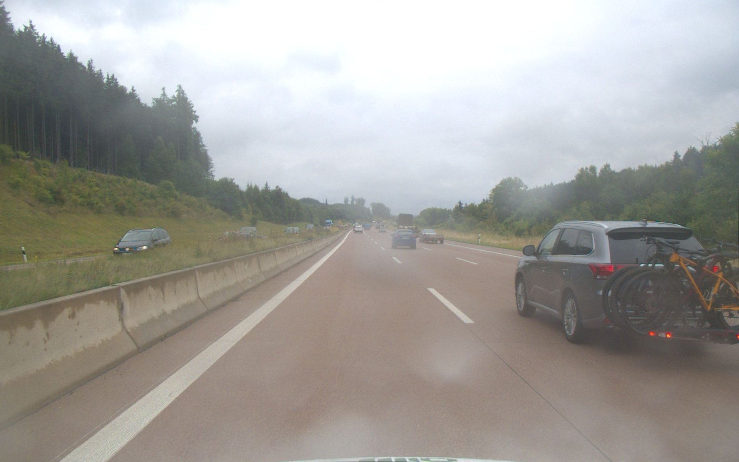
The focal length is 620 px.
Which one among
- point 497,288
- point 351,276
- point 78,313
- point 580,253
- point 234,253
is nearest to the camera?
point 78,313

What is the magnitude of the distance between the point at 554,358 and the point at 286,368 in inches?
127

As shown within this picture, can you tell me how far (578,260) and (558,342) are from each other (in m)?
1.13

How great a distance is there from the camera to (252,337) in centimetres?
893

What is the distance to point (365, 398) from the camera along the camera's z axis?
18.5 feet

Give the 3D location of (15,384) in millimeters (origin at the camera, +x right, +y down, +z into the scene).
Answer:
(-2936, 1222, 5064)

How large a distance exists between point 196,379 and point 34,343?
5.11 feet

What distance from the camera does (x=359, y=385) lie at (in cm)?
613

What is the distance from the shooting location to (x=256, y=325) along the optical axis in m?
9.88

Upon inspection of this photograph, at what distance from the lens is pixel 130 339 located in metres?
7.55

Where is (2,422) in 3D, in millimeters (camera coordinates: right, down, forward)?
(-2813, 1400, 4685)

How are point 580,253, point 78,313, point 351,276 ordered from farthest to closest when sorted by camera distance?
point 351,276 > point 580,253 > point 78,313

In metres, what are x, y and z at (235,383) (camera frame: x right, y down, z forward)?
(-1.40, 1.49, 6.20)

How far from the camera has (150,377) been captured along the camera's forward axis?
6.42 metres

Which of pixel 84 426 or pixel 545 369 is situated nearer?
pixel 84 426

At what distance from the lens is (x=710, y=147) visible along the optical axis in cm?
5132

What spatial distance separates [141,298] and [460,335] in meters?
4.46

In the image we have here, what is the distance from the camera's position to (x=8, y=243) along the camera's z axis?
47.8 metres

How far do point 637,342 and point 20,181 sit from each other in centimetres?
7148

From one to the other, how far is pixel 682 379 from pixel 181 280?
7244mm

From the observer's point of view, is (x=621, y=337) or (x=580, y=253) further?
(x=580, y=253)

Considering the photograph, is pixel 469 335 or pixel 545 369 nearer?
pixel 545 369

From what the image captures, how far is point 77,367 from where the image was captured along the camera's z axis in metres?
6.04
